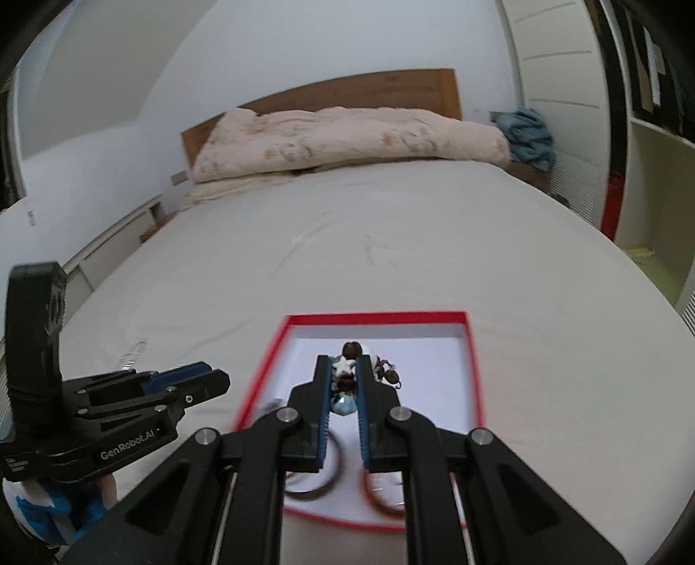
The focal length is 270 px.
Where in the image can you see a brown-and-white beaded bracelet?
(352, 374)

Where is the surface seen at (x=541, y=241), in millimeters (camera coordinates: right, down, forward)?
(379, -96, 400)

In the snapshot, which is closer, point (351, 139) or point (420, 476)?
point (420, 476)

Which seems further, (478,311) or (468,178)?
(468,178)

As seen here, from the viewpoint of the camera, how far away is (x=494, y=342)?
0.260 meters

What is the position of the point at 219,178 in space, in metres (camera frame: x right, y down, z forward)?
(-0.676, -0.618, 1.241)

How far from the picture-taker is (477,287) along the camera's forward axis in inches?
13.37

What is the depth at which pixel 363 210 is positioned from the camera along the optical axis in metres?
0.645

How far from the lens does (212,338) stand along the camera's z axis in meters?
0.356

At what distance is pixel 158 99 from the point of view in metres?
1.195

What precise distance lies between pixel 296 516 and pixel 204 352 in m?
0.257

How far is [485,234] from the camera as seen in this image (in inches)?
17.80

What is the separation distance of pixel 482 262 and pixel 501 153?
0.925m

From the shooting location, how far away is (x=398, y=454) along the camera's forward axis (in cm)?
6.1

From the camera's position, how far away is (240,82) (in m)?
1.203

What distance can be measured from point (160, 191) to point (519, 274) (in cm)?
236.2

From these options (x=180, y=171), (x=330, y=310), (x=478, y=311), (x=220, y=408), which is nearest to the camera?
(x=220, y=408)

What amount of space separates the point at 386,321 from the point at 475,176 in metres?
0.779
